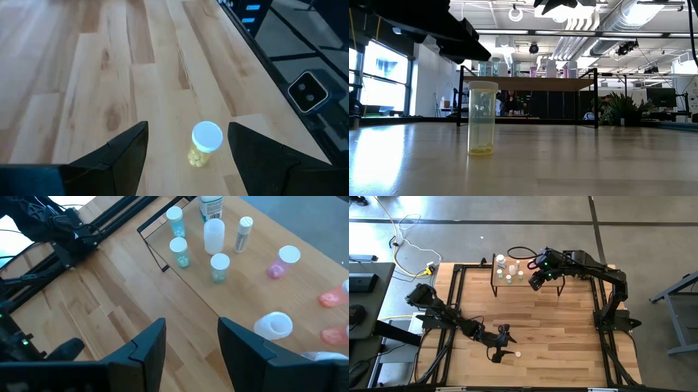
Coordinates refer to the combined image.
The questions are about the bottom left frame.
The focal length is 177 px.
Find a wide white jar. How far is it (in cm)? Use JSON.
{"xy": [275, 327], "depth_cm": 21.0}
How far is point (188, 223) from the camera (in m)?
0.352
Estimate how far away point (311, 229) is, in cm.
132.7
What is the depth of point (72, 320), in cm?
49.9
